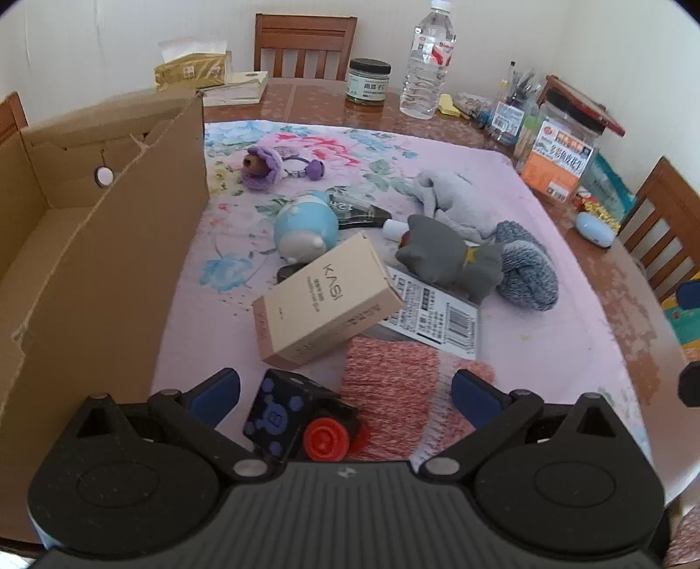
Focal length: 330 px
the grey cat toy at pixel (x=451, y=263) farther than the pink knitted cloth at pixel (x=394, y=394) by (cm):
6.1
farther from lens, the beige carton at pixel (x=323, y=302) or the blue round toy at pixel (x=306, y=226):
blue round toy
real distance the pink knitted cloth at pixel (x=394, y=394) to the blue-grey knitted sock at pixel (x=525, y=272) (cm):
14.4
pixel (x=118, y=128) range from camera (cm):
20.6
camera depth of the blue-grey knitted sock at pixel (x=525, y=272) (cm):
21.4
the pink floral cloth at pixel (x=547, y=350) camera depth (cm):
21.0
